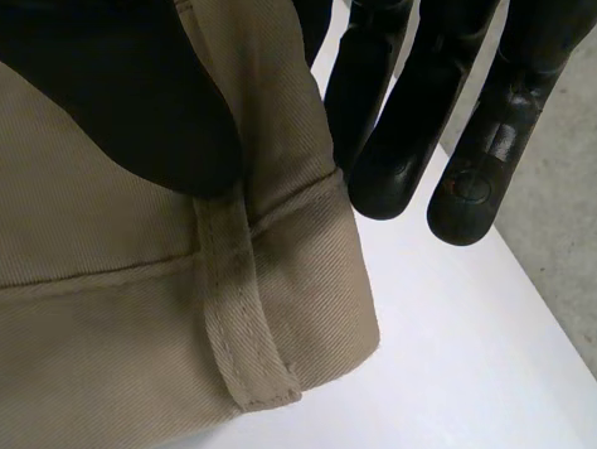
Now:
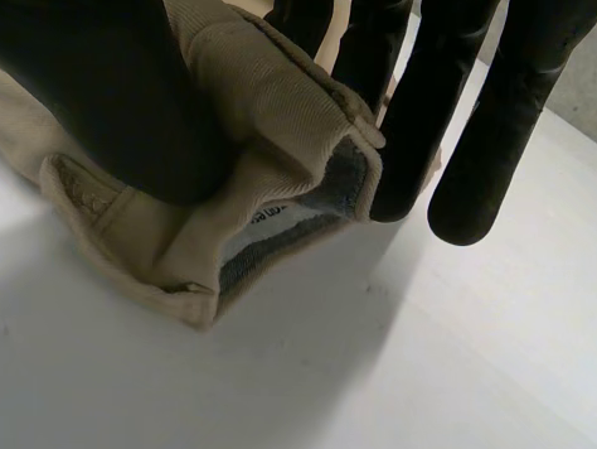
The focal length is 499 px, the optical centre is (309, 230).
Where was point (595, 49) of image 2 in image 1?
[580, 221]
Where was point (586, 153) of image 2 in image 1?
[534, 324]
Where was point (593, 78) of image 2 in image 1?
[569, 248]
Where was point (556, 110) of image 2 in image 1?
[522, 263]
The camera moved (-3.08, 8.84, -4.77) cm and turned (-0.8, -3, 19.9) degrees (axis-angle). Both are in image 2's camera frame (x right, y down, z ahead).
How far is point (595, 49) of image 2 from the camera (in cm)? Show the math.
Match in image 1: (580, 221)
Lens distortion: small
With the camera's turn undone = (580, 221) rotated by (0.8, 3, -19.9) degrees = (594, 115)
Parallax in y = 115 − 49 = 66 px
Pixels from centre = 115 − 230 = -115 px
Depth = (focal length × move down − pixels from centre × move ahead) / parallax = (499 × 8.84 − (-115) × (-4.77)) / 66 = (4411.16 − 548.55) / 66 = 3862.61 / 66 = 58.5 cm
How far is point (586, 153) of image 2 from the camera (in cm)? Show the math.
Match in image 1: (534, 324)
Lens distortion: small
With the camera's turn undone = (534, 324) rotated by (0.8, 3, -19.9) degrees = (583, 231)
Parallax in y = 231 − 153 = 78 px
Pixels from centre = 231 − 230 = 1 px
Depth = (focal length × move down − pixels from centre × move ahead) / parallax = (499 × 8.84 − 1 × (-4.77)) / 78 = (4411.16 − (-4.77)) / 78 = 4415.93 / 78 = 56.6 cm
